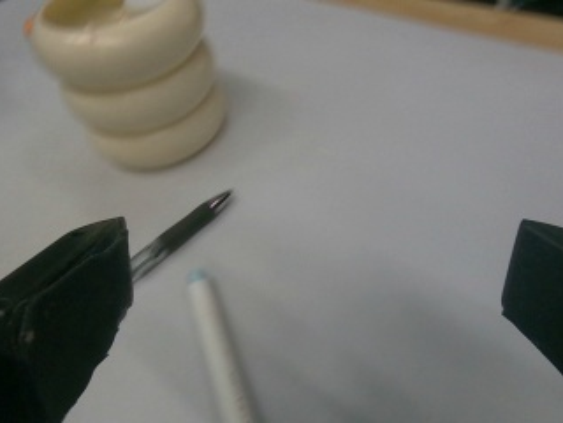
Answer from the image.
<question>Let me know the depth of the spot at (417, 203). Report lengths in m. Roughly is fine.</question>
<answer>The camera is 0.23 m from the spot at (417, 203).</answer>
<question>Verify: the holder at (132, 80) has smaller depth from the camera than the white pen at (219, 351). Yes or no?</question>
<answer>no</answer>
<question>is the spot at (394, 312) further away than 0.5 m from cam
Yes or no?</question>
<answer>no</answer>
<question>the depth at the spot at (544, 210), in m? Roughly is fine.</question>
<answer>About 0.22 m.</answer>
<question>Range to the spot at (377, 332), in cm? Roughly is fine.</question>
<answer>Its depth is about 19 cm.</answer>
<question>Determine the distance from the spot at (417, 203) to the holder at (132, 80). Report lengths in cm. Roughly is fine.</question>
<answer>~18 cm</answer>
